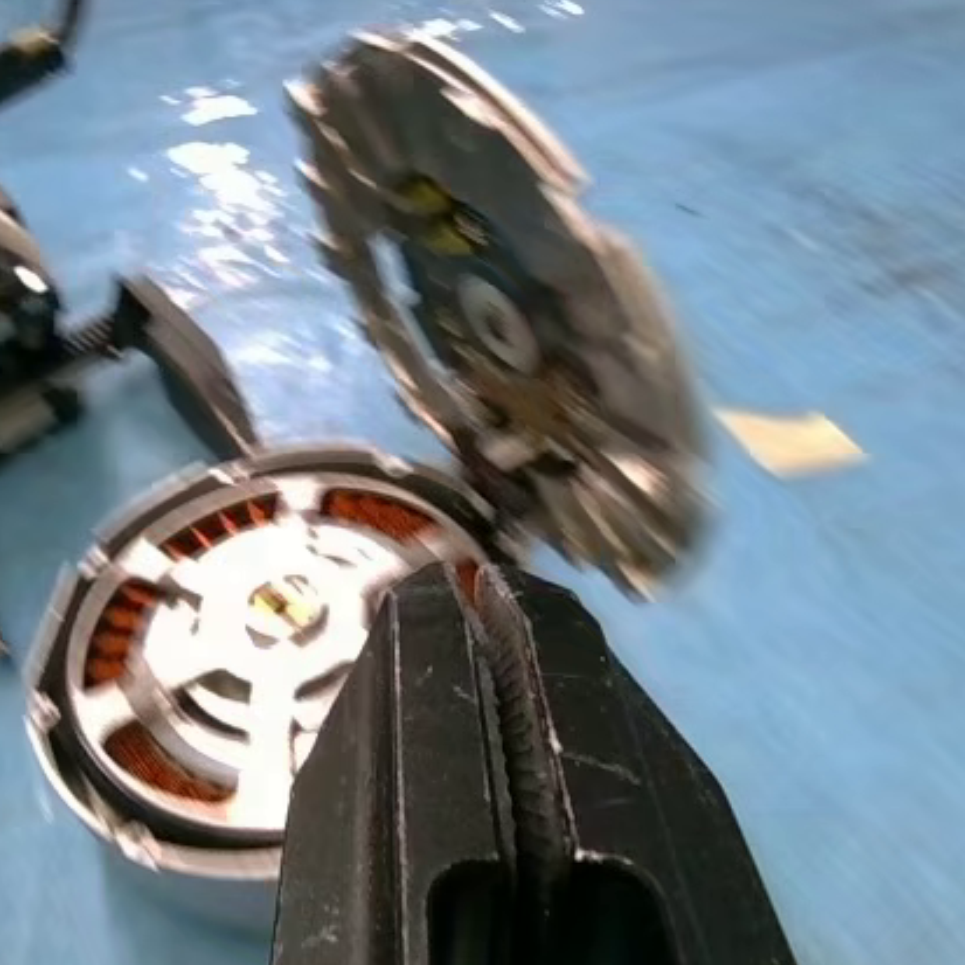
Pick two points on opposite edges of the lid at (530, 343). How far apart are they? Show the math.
Real size ≈ 8.8 cm
Endpoints: (341, 55), (675, 563)
Size in the image = sqrt((675 - 341)^2 + (563 - 55)^2) = 608 px
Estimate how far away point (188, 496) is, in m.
0.198
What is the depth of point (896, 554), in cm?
21.4
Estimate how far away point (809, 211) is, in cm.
33.4
